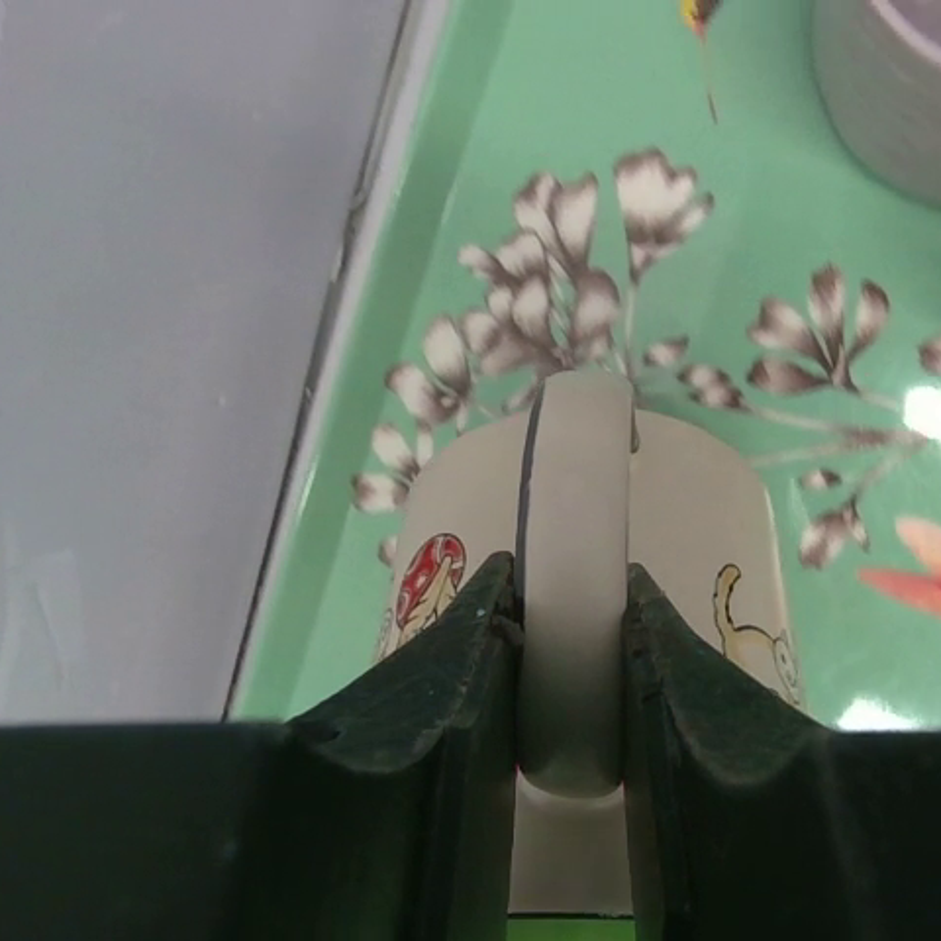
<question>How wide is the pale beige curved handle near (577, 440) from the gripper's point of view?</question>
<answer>15 mm</answer>
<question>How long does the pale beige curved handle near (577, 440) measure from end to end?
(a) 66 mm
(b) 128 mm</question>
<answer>(a) 66 mm</answer>
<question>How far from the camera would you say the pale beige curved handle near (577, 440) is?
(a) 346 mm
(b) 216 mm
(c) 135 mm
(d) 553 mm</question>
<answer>(c) 135 mm</answer>
